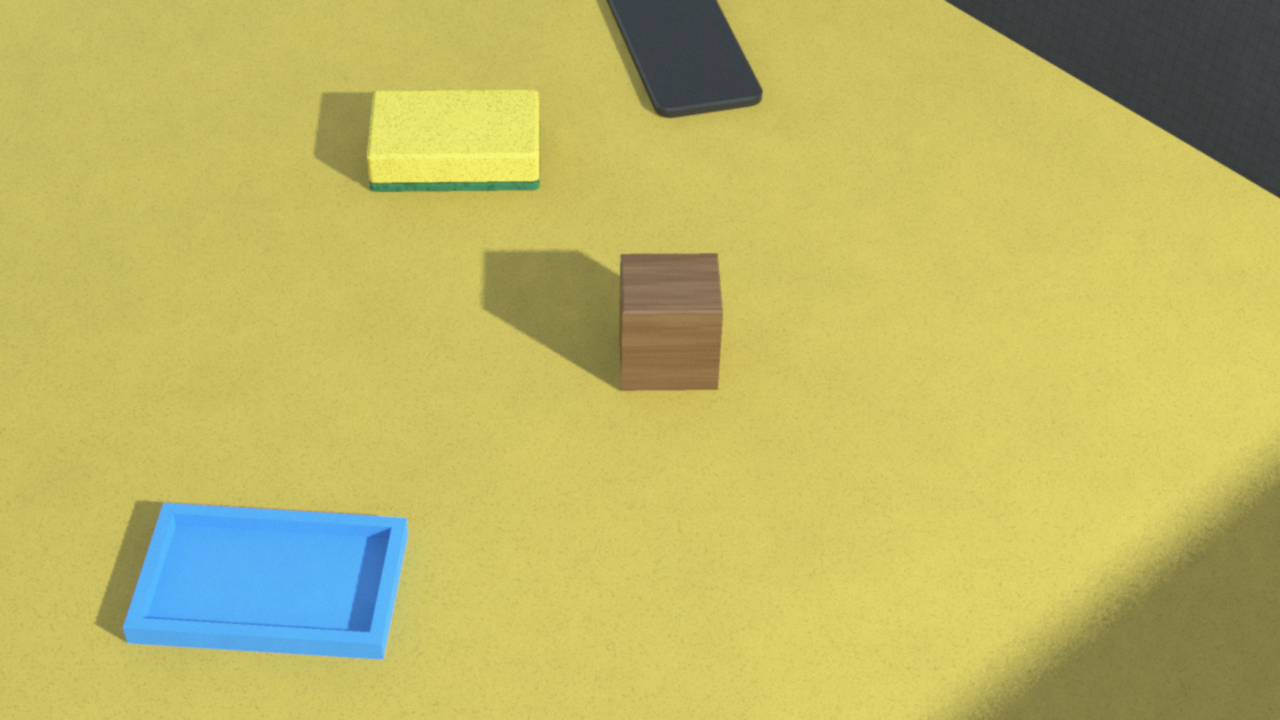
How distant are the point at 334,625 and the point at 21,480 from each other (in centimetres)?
18.8

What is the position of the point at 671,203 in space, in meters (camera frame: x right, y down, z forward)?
(0.018, -0.091, 1.087)

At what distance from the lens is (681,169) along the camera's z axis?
1.109m

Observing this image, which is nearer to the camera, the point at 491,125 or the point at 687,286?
the point at 687,286

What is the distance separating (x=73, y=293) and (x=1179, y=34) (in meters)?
0.881

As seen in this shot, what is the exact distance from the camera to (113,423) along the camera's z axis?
95.5 cm

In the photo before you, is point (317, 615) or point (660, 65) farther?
point (660, 65)

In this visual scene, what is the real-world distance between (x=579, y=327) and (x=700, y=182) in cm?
14.2

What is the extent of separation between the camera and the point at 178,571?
884 millimetres

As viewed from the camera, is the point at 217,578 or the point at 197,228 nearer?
the point at 217,578

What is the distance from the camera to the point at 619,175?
3.623 ft

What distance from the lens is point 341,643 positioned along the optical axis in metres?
0.847

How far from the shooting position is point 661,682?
84.8 centimetres

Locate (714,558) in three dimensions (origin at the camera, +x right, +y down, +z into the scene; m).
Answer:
(0.036, 0.095, 0.899)

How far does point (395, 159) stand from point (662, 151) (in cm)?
16.1

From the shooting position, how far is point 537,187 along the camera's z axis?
1091 mm

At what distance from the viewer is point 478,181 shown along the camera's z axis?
42.77 inches
